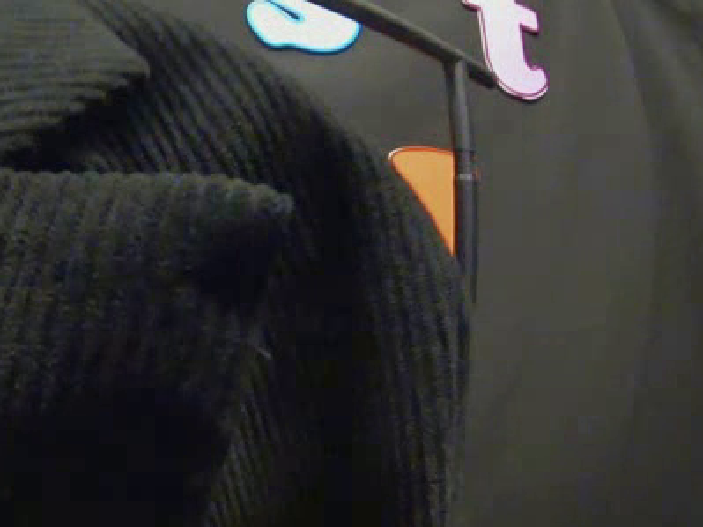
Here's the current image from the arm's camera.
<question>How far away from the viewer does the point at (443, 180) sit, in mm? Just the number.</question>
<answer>947</answer>
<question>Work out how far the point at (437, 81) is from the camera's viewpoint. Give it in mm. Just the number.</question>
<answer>943</answer>
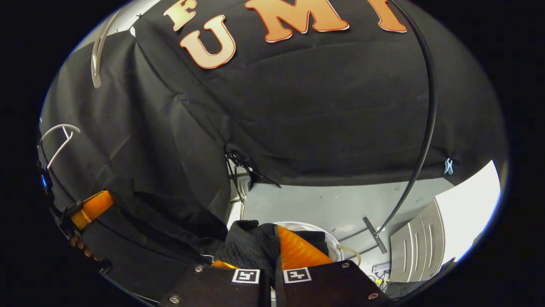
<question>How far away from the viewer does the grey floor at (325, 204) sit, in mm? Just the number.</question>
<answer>1068</answer>
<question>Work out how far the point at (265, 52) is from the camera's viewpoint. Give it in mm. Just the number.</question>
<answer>581</answer>
